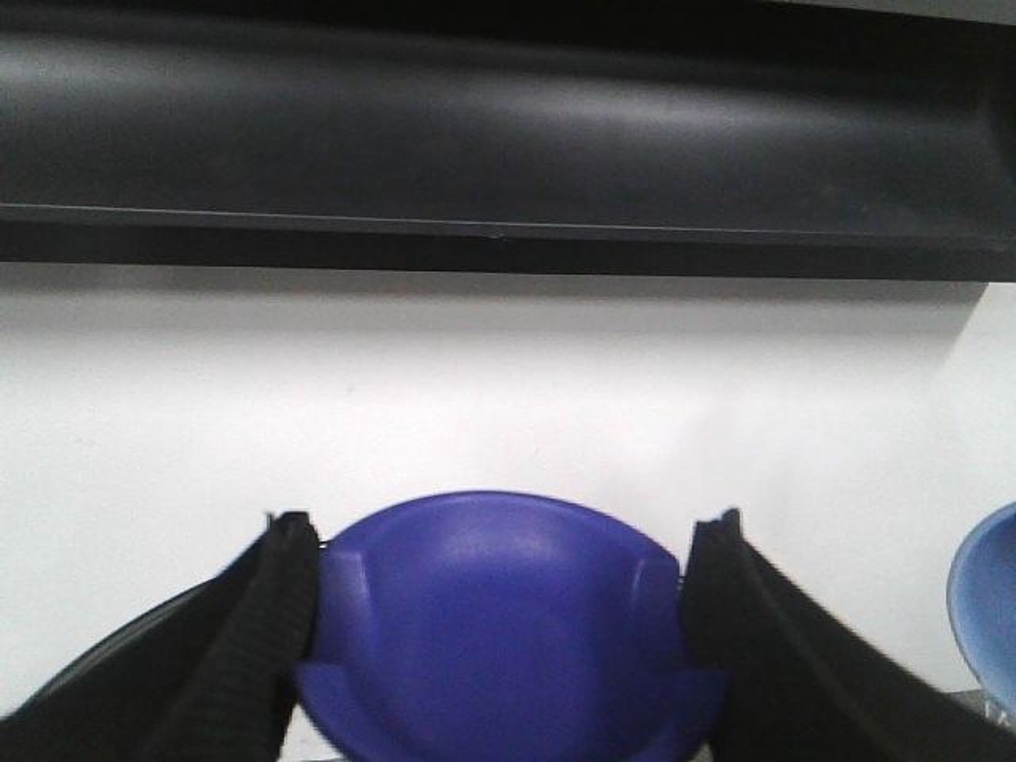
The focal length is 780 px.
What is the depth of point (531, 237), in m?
0.335
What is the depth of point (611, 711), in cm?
10.8
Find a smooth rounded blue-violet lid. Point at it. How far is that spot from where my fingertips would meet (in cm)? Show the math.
Where the fingertips would meet: at (506, 572), depth ≈ 11.6 cm
Smooth rounded blue-violet lid: at (499, 626), depth ≈ 11.9 cm
Ahead = object depth - fingertip depth = 11.9 - 11.6 = 0.3 cm
Right of the fingertips ≈ -0.1 cm
Down from the fingertips ≈ 0.9 cm
Distance = √(ahead² + right² + down²) = √(0.3² + (-0.1)² + 0.9²) = 1.0 cm
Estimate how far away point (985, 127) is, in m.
0.409
